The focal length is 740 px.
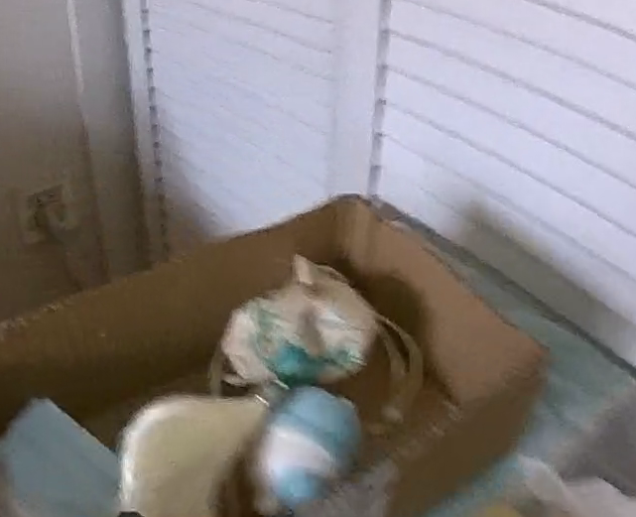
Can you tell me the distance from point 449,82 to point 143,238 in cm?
66.8

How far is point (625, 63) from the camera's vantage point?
13.56 inches

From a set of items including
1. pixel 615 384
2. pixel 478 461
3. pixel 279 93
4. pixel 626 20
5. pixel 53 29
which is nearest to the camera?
pixel 478 461

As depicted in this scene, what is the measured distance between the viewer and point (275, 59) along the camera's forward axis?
64.1 centimetres

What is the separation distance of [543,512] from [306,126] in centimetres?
42.5

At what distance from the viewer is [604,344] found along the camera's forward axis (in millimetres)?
410

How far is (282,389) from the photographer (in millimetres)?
290

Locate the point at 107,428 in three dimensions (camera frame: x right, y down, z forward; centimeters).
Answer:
(-9.5, 7.6, 31.9)

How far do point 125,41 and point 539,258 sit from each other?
63.1 centimetres

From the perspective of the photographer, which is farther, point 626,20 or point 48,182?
point 48,182

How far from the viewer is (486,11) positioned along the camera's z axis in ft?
1.33

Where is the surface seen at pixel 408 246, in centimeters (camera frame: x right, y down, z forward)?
(4.2, -0.6, 34.3)

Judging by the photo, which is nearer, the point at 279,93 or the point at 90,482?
the point at 90,482

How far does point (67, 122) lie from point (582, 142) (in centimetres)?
70.2

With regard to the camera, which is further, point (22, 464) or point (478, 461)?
point (478, 461)

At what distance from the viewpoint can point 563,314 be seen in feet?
1.41

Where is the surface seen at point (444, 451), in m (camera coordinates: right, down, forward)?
(0.048, 0.069, 0.265)

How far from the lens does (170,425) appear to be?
0.831 feet

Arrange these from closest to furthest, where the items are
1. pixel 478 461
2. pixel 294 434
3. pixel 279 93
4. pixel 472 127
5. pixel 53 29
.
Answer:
1. pixel 294 434
2. pixel 478 461
3. pixel 472 127
4. pixel 279 93
5. pixel 53 29

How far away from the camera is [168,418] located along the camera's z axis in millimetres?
255

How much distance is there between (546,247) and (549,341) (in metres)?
0.06

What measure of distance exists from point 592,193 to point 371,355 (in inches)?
6.02

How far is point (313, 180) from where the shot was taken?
0.66 meters
